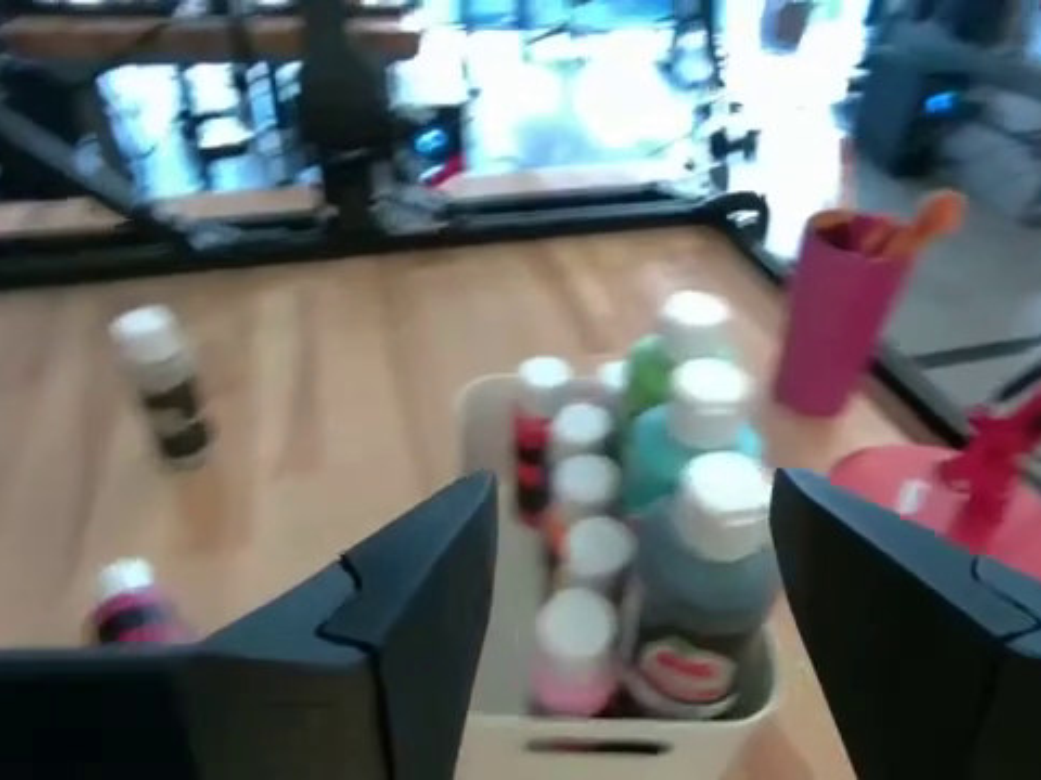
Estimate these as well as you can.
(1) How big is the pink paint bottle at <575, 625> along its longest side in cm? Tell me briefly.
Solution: Estimated 4.4 cm.
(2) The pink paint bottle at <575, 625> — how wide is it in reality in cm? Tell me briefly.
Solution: Maybe 2.5 cm.
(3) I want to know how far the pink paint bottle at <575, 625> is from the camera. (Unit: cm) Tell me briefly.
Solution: Estimated at 24.2 cm.
